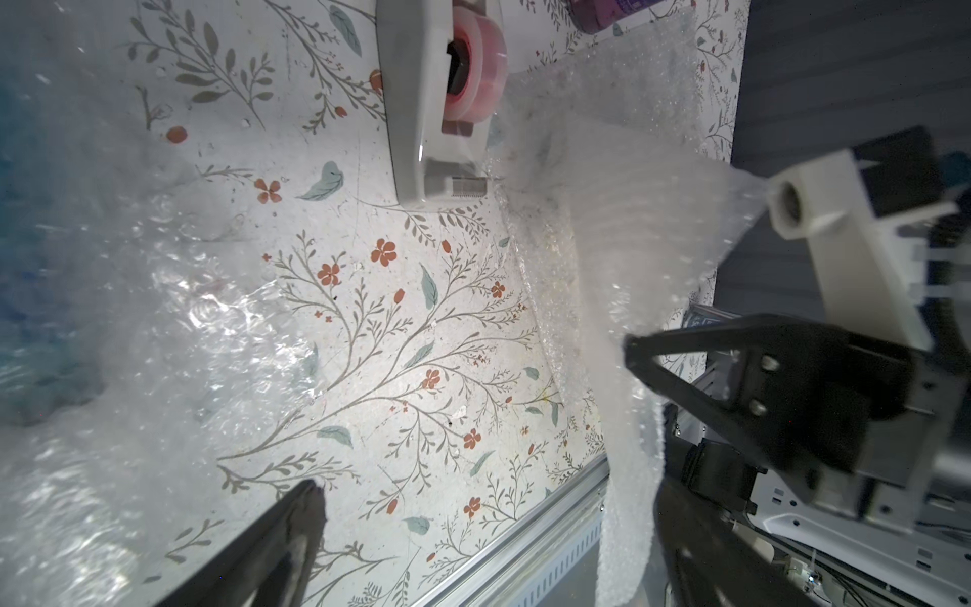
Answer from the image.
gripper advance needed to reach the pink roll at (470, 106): 5.8in
